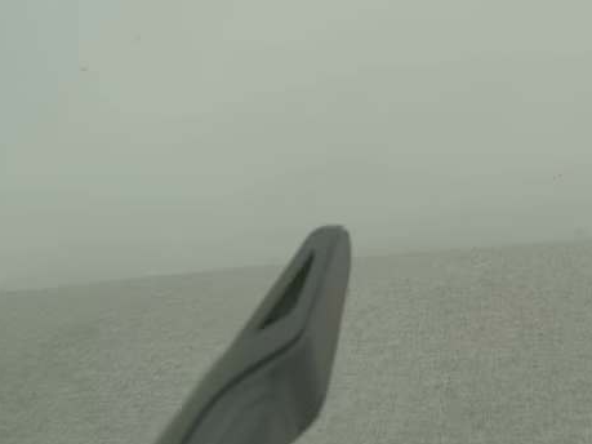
Give an estimate of the distance between the surface at [473, 266] and the surface at [321, 300]. Answer in a sentence. The distance is about 379 millimeters.
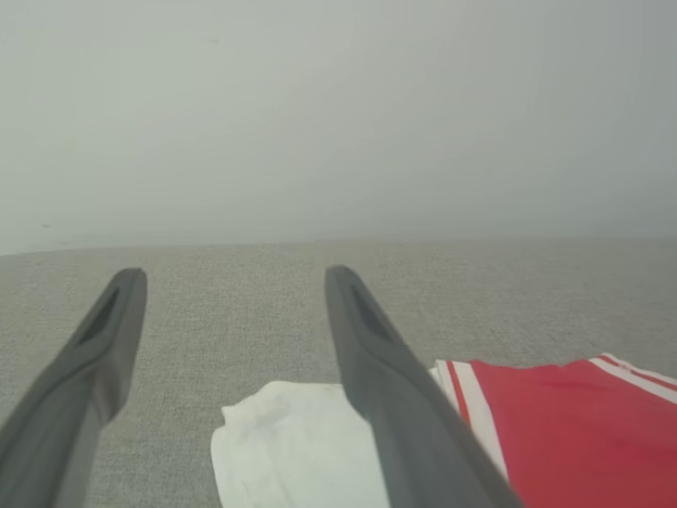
Give an estimate of the distance between the surface at [257, 260] and the surface at [293, 461]. Answer in a sentence. The distance is about 211 millimeters.
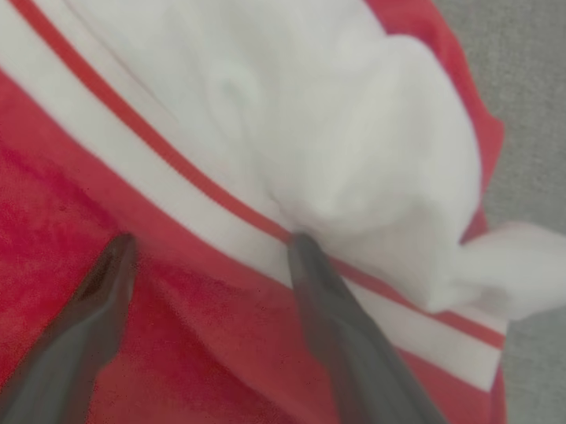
Give an estimate of the distance between the surface at [495, 89] and the surface at [539, 145]. Answer in a sentence. The distance is about 26 millimeters.
